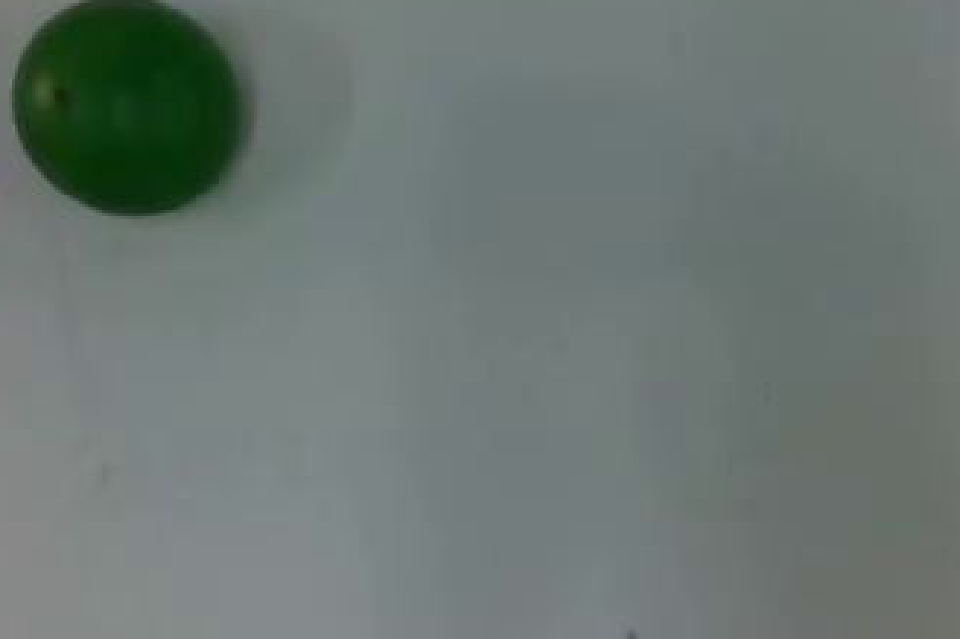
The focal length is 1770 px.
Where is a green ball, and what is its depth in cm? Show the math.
Position in the image: (129, 103)
Edges: (13, 106), (240, 106)
Apparent size = 240 - 13 = 227 px
True size ≈ 4.4 cm
Distance = focal length * true size / apparent size = 1770 * 4.4 / 227 = 34.3 cm
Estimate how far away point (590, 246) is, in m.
0.376
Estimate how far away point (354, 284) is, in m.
0.376
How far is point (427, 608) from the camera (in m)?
0.359
